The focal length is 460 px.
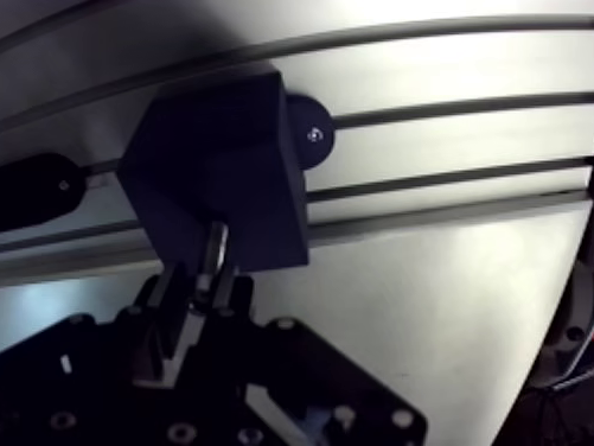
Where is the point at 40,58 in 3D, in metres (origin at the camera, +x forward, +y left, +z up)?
(0.217, 0.145, 0.095)

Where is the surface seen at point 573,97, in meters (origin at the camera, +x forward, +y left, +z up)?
(0.240, -0.174, 0.079)

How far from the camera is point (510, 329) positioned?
37.3 cm

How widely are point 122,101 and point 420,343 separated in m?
0.31

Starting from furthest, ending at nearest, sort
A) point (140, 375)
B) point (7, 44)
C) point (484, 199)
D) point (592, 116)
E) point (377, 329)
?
point (377, 329) > point (484, 199) > point (592, 116) > point (7, 44) > point (140, 375)

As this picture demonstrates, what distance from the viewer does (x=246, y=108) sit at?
8.15 inches

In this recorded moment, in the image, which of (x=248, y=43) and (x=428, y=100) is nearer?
(x=248, y=43)

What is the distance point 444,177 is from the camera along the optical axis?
28.1 centimetres

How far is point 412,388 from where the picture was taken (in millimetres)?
438

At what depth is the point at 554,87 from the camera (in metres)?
0.23

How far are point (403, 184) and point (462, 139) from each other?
49 millimetres

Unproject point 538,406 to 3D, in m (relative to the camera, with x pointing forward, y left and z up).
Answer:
(2.091, -1.337, -0.992)

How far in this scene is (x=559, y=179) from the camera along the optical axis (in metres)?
0.28

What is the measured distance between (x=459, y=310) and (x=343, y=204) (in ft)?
0.48

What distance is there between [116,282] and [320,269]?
0.16m

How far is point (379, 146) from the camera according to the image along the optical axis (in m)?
0.26

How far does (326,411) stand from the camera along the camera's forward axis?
104 millimetres

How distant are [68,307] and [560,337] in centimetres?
45.3

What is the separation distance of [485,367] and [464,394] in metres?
0.06

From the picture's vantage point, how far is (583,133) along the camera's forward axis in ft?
0.82

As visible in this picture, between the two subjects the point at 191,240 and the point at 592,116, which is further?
the point at 592,116

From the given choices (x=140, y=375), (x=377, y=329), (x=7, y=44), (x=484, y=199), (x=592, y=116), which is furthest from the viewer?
(x=377, y=329)

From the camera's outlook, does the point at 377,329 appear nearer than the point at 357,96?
No
